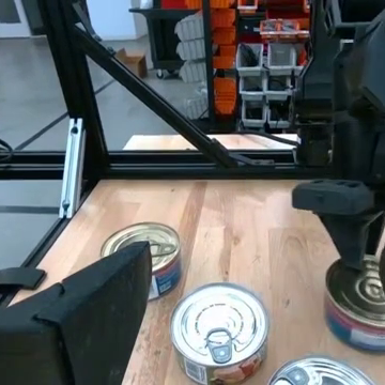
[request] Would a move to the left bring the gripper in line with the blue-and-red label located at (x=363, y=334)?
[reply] No
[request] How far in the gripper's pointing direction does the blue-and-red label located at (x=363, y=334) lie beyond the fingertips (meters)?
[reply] Around 0.138 m to go.
